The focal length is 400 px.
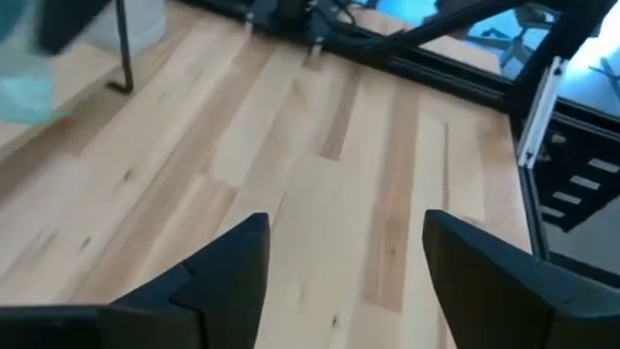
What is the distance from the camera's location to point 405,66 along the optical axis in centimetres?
59.2

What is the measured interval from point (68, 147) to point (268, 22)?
32.8 centimetres

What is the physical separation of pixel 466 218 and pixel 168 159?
32.8cm

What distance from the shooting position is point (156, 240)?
13.45 inches

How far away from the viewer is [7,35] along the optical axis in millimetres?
143

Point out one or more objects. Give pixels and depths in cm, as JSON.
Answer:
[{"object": "pale teal medicine bottle", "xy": [22, 60], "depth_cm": 15.2}]

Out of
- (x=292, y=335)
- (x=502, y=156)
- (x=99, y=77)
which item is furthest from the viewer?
(x=502, y=156)

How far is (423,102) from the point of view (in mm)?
571

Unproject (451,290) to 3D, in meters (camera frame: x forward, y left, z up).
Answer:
(0.091, -0.032, -0.026)

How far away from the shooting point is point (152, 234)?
0.345 m

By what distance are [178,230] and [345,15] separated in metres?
0.482

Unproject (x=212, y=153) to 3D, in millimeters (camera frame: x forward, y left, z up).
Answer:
(419, 104, 22)

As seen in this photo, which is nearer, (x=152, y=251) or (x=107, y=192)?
(x=152, y=251)

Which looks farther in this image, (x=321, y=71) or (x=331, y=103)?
(x=321, y=71)

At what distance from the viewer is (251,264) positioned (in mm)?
85

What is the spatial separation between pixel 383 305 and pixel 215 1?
49.8 cm

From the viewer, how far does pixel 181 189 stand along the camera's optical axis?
382mm

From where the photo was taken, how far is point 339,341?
1.061 feet
